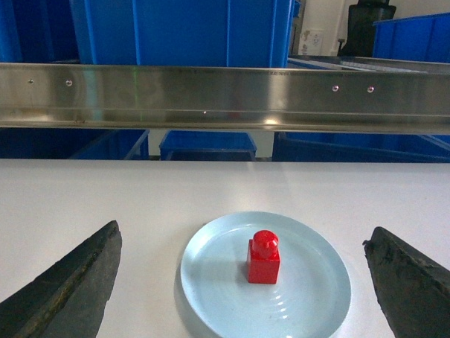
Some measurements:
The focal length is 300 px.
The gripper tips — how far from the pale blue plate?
0.249m.
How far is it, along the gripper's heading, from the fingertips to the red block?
0.144m.
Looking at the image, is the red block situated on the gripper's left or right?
Right.
